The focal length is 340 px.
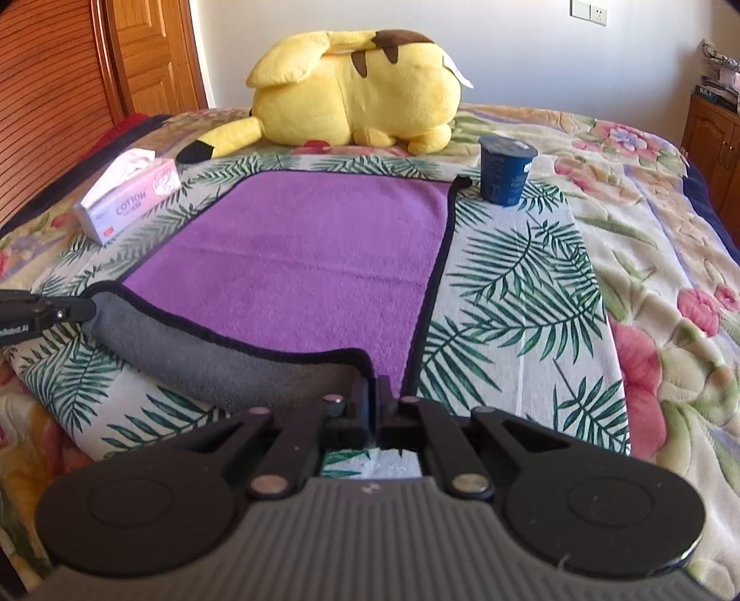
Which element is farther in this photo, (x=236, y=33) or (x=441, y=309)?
(x=236, y=33)

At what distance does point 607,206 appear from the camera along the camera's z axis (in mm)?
401

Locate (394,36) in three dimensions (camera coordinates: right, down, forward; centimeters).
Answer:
(3.6, -44.9, 44.4)

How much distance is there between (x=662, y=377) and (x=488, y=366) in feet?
0.568

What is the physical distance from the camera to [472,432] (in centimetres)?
8.1

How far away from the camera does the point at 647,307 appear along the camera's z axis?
26.4cm

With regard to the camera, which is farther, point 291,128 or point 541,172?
point 291,128

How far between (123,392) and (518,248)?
359 mm

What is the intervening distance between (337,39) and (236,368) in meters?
0.561

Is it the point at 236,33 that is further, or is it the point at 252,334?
the point at 236,33

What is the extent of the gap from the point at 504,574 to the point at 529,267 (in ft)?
0.937

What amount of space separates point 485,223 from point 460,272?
90 mm

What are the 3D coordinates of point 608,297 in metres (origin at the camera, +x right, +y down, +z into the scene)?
(0.232, -0.007, 0.281)

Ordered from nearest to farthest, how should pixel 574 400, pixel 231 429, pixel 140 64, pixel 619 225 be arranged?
pixel 231 429 < pixel 574 400 < pixel 619 225 < pixel 140 64

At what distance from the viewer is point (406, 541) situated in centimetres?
4.2

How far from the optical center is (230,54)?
137.1 centimetres

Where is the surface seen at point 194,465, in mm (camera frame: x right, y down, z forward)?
(-36, 33, 57)

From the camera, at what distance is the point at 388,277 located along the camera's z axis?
271mm

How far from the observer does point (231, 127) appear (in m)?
0.523

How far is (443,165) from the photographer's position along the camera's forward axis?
0.436 metres

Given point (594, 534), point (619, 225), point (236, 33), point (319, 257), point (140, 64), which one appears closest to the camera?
point (594, 534)

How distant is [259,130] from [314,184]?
0.259m

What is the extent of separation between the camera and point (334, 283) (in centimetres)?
26.9
